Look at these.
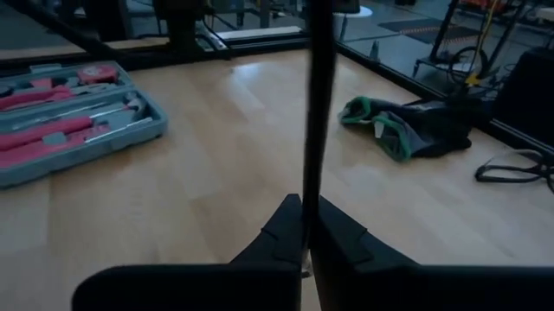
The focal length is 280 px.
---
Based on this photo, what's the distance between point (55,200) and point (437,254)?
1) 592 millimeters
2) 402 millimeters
2)
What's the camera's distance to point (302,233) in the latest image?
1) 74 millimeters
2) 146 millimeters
1)
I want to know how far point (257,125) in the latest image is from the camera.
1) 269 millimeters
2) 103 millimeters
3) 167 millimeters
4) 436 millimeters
4)
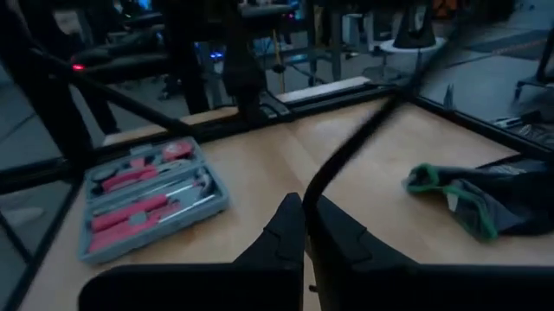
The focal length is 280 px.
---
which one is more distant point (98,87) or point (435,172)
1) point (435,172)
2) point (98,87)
2)
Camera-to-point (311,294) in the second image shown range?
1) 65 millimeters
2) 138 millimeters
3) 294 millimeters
3)
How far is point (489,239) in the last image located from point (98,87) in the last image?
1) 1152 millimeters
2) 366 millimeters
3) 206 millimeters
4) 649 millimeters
4)
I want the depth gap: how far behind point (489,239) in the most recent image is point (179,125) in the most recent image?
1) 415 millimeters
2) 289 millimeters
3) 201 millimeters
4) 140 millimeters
2)
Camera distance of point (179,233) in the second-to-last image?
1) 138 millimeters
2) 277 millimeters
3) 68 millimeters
2)
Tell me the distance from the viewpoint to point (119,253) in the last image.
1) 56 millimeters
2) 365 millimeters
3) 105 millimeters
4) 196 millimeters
2)
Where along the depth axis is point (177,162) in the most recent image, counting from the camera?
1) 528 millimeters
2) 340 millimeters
1)
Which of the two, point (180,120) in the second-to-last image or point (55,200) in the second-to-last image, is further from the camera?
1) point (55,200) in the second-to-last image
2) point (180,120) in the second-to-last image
2)
